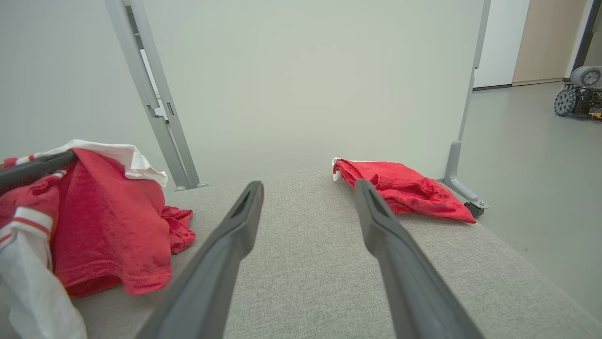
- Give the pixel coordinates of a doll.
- I can't spot any doll.
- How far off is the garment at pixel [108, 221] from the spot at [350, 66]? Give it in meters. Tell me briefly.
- That's roughly 0.681 m.
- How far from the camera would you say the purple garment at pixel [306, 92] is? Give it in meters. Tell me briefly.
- I can't see the purple garment here.
